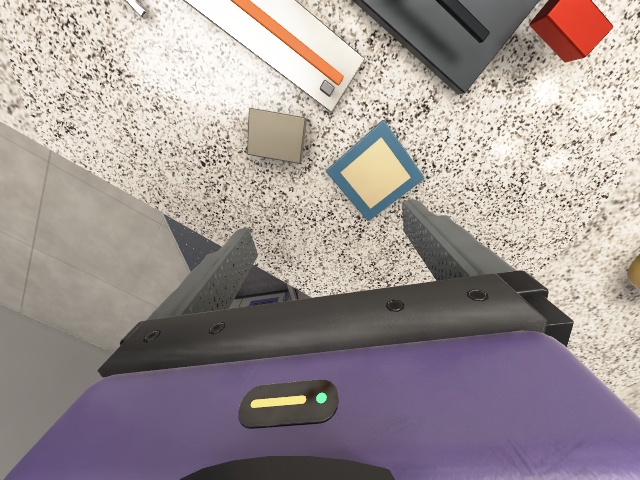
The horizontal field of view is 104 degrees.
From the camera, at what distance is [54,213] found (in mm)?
1416

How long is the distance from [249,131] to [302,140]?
6.7cm

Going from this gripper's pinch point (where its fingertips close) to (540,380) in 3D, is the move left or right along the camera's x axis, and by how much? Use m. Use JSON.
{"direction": "right", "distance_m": 0.033}

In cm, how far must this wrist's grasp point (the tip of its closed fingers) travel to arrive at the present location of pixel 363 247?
23.5

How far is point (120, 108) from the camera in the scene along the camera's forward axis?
33.7 cm

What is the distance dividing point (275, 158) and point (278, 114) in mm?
52

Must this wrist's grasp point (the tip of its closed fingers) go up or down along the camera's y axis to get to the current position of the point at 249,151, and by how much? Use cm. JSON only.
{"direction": "up", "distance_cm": 10.7}

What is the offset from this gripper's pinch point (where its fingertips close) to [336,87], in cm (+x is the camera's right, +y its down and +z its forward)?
(1.6, -18.1, 12.5)

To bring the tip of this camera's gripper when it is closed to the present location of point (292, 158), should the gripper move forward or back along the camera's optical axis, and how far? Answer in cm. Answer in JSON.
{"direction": "forward", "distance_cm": 14.3}

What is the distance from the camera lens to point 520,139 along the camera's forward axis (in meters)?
0.335

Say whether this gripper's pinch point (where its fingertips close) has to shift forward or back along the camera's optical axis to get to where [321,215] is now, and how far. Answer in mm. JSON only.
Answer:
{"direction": "forward", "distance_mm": 204}

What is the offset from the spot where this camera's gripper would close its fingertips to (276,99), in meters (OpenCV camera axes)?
(-0.060, -0.174, 0.140)

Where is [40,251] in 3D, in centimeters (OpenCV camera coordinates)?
(-169.2, 7.0, 152.6)

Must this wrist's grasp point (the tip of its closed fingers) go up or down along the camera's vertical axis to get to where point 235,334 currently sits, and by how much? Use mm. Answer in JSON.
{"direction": "down", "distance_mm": 33}

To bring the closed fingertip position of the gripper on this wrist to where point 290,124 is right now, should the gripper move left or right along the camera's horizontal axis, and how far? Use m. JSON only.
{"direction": "left", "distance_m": 0.041}

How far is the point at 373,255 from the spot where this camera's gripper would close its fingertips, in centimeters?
24.7

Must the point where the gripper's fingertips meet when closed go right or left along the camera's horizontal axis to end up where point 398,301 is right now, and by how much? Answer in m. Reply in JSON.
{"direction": "right", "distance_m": 0.017}

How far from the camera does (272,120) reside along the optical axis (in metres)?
0.311

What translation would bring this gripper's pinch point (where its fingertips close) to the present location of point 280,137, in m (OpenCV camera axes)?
(-0.054, -0.122, 0.133)

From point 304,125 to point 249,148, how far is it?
77mm
